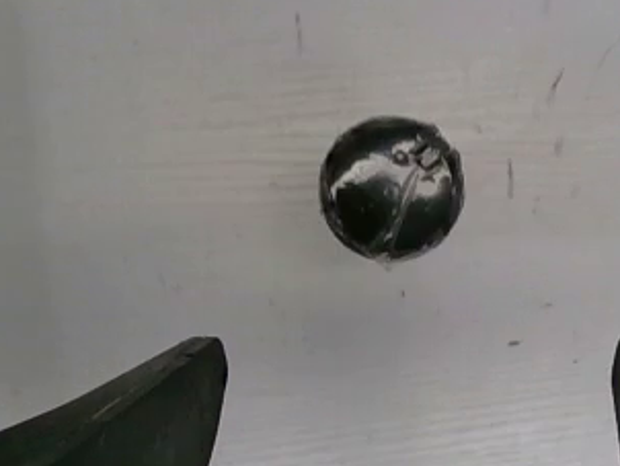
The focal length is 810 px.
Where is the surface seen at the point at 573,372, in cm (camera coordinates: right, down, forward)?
(11.1, 5.9, 32.6)

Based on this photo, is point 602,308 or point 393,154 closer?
point 393,154

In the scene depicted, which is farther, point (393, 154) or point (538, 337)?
point (538, 337)

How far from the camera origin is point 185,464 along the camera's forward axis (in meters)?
0.13

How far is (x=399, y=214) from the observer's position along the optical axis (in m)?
0.22

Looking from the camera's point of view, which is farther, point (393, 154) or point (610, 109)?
point (610, 109)

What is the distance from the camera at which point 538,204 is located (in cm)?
32.5

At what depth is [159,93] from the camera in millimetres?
333

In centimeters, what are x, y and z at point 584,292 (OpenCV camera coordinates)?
(11.5, 2.5, 32.5)

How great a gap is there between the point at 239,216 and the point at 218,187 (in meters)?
0.01

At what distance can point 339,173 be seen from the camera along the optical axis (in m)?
0.22

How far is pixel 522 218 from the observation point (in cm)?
32.6

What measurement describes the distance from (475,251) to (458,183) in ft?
0.35

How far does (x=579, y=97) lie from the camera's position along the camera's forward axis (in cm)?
32.2

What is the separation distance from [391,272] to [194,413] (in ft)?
0.65

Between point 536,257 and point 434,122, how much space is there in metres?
0.07

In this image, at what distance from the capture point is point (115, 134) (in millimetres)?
335

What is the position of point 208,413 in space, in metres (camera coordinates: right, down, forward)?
(-0.018, 0.032, 0.146)

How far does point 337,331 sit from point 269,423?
4.7cm

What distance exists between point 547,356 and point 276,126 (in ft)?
0.48

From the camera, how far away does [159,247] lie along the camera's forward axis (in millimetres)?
335
